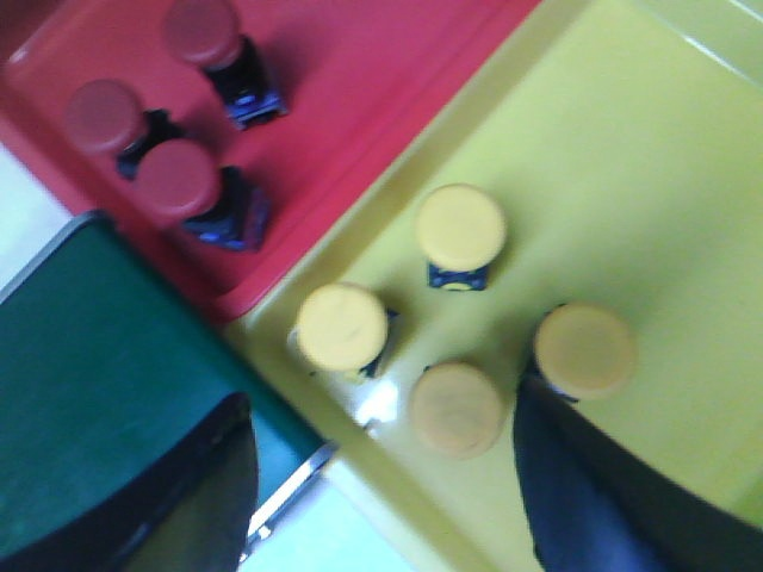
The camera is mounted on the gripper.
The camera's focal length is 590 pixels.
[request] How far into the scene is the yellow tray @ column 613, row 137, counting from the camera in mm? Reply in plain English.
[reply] Depth: 322 millimetres.
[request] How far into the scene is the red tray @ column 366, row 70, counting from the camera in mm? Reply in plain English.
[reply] Depth: 346 millimetres.
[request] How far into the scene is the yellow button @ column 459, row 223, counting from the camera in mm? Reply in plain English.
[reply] Depth: 247 millimetres.
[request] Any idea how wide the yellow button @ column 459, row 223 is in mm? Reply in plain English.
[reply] roughly 37 millimetres
